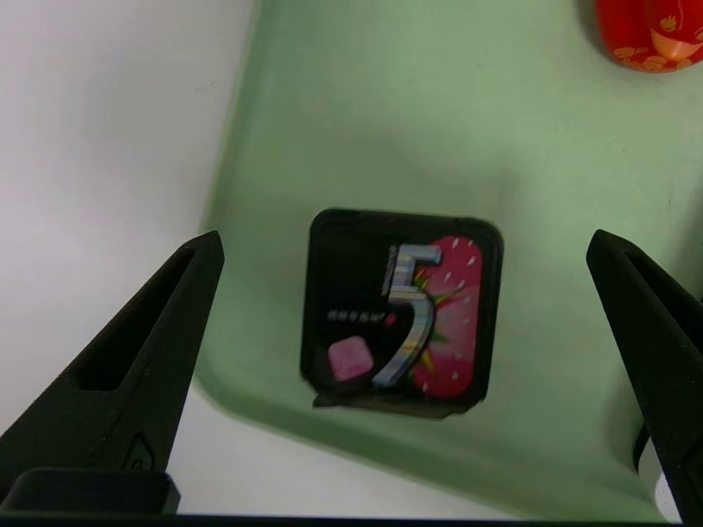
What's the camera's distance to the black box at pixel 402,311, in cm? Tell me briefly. Approximately 10.1cm.
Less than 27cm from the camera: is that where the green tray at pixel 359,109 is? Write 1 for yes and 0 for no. 1
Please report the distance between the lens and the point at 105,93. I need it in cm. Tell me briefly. 19.4cm, roughly.
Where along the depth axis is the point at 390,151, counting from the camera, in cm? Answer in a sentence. That's 17.7cm.
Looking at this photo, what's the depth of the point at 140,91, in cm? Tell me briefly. Somewhere near 19.2cm.
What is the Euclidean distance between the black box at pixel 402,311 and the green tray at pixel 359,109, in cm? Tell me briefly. Close to 10.2cm.
